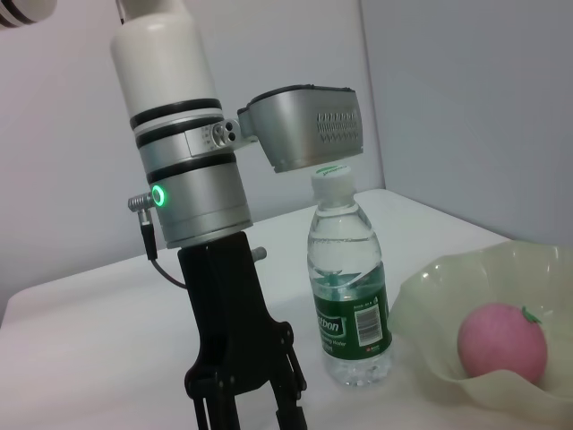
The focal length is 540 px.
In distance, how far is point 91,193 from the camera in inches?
31.38

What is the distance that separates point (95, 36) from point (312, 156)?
0.570 meters

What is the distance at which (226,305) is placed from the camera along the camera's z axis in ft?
0.976

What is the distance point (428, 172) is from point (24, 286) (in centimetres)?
61.1

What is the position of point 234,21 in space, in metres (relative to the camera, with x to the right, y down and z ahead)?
(-0.085, -0.284, 0.792)

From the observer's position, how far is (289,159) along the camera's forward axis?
11.46 inches

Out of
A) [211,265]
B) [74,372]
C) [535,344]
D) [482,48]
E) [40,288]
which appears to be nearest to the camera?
[211,265]

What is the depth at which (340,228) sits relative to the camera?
40.6cm

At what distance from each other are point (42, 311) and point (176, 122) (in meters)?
0.497

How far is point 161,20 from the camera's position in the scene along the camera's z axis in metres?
0.288

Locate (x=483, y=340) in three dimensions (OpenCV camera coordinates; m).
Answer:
(0.138, 0.089, 0.394)

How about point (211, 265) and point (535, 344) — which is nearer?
point (211, 265)

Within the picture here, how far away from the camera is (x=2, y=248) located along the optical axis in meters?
0.772

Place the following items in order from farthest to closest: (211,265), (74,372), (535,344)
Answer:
1. (74,372)
2. (535,344)
3. (211,265)

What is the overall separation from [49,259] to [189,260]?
22.99 inches

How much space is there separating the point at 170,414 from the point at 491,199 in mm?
450

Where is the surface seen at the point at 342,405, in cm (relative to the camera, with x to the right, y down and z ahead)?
(3.9, 14.7, 42.5)

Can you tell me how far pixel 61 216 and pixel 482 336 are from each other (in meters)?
0.622

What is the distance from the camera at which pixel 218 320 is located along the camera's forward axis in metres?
0.300

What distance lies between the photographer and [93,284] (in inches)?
29.04

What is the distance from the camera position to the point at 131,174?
0.808 m

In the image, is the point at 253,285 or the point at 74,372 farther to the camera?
the point at 74,372

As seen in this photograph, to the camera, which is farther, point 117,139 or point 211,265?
point 117,139
